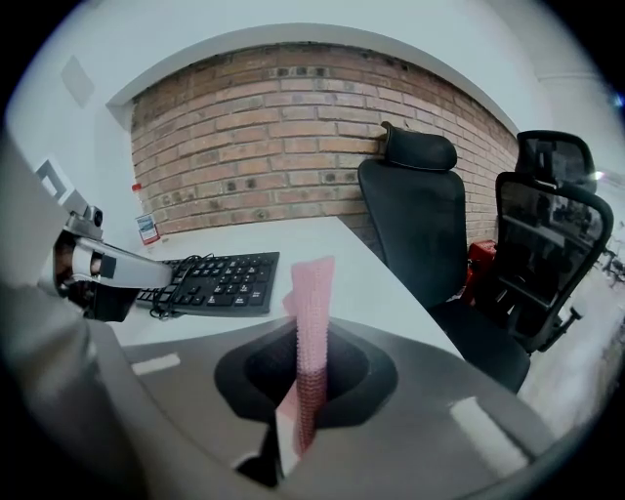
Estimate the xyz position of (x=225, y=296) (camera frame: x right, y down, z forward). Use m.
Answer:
(-0.109, 0.065, 0.162)

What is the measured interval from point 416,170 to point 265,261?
54.4cm

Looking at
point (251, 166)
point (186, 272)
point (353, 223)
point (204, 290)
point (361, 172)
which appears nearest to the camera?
point (204, 290)

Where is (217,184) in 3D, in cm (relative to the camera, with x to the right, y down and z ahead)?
(-35.9, -22.6, 47.5)

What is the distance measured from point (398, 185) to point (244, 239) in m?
0.49

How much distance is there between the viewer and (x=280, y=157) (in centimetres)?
47.0

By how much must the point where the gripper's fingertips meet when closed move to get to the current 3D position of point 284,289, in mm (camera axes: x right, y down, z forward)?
(-35, 14, 103)

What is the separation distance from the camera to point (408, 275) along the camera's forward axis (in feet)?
1.37

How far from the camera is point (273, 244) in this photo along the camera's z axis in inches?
14.12

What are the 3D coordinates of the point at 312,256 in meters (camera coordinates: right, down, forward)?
(0.000, 0.025, 0.296)

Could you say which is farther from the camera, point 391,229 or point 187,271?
point 391,229

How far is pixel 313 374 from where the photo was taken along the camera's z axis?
7.2 centimetres

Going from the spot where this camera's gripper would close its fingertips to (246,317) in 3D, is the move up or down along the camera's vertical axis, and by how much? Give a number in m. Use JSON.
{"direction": "down", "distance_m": 0.038}

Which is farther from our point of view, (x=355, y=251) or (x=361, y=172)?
(x=361, y=172)

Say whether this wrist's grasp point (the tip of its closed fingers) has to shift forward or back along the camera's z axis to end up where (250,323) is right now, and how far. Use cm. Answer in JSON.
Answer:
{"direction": "forward", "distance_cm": 5.0}

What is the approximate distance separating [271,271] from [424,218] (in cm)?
48.2

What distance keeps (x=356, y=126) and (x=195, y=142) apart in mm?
604

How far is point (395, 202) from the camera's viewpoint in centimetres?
39.9

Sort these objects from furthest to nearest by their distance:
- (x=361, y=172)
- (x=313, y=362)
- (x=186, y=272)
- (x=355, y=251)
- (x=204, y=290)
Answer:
1. (x=361, y=172)
2. (x=355, y=251)
3. (x=186, y=272)
4. (x=204, y=290)
5. (x=313, y=362)

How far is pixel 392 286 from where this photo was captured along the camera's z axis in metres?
0.20

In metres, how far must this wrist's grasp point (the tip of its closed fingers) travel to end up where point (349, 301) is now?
0.10

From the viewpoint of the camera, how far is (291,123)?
0.42 meters

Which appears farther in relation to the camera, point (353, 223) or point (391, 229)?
point (353, 223)

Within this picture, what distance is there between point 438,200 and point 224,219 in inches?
31.78

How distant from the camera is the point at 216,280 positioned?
19.1 centimetres

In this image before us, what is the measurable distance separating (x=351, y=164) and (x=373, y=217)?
24.8 cm

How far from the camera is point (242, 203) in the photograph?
518 millimetres
